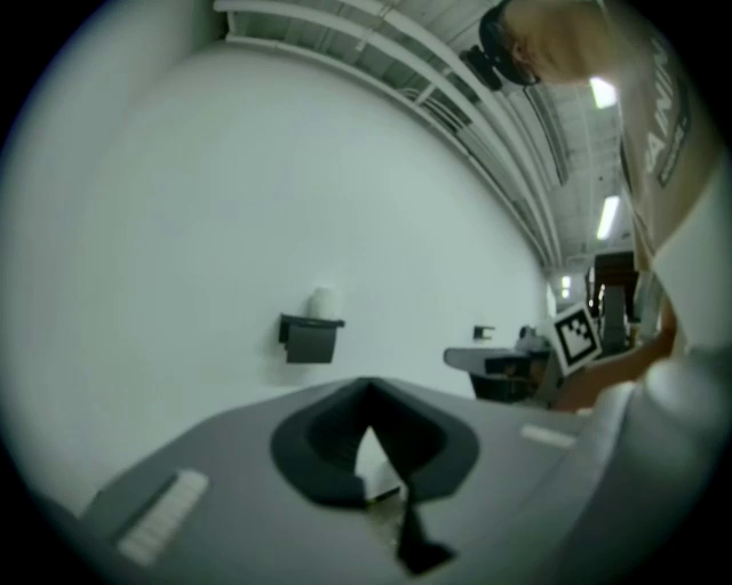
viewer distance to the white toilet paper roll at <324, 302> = 471 mm
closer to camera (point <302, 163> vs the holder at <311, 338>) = the holder at <311, 338>
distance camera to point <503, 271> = 1378 mm
